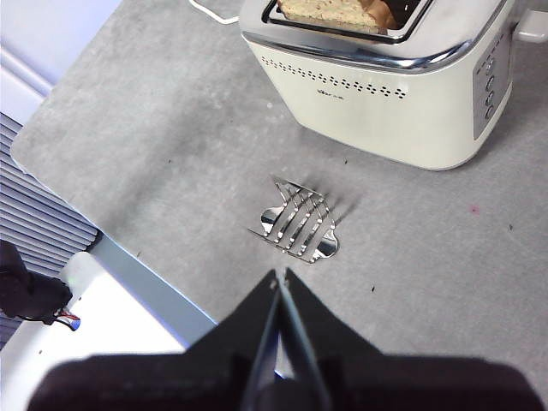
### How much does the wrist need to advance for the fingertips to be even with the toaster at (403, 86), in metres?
0.219

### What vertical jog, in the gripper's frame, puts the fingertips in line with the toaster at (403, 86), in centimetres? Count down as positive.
-4.8

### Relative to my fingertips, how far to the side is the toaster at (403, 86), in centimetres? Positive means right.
9.8

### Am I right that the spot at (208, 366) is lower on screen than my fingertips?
yes

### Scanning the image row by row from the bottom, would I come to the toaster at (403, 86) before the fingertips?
no

